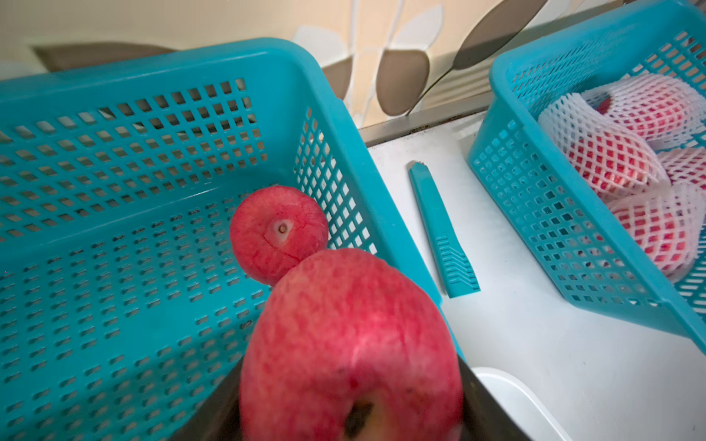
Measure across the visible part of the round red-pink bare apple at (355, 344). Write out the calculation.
Real span ≈ 5.9 cm
Edge pixels: (248, 344), (453, 344)
Span in the image = 453 − 248 = 205 px
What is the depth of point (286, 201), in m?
0.170
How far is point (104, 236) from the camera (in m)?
0.206
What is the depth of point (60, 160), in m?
0.161
